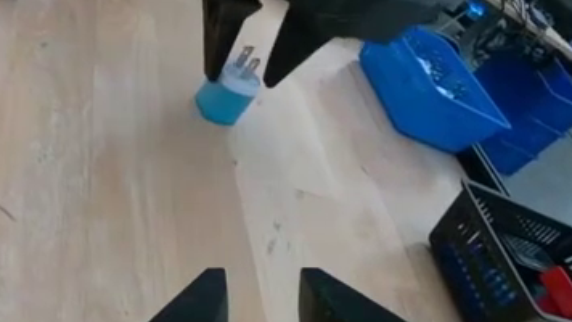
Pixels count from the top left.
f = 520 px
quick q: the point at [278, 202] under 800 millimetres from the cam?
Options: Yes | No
Yes
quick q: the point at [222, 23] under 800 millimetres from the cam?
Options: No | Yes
Yes
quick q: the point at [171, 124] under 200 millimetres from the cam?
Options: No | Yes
No
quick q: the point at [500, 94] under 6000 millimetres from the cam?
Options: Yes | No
Yes
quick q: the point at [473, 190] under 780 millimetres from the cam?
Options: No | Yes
Yes
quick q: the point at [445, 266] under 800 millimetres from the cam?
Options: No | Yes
Yes
